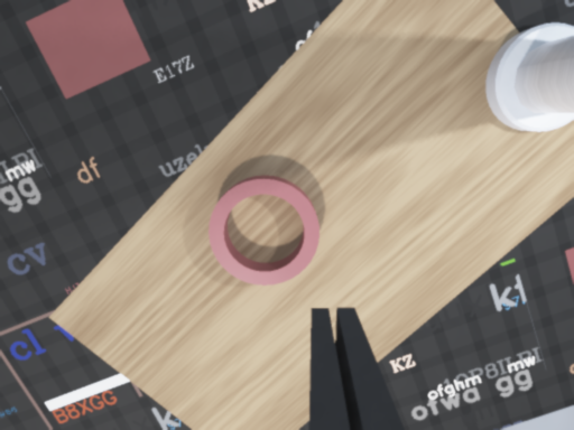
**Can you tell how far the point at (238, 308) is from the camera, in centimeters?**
41.3 cm

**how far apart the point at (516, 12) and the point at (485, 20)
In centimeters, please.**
2.7 cm

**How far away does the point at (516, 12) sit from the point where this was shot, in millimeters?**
345 mm

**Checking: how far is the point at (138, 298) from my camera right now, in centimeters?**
41.0 cm

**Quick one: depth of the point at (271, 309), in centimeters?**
41.3 cm

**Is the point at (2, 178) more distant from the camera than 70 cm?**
No

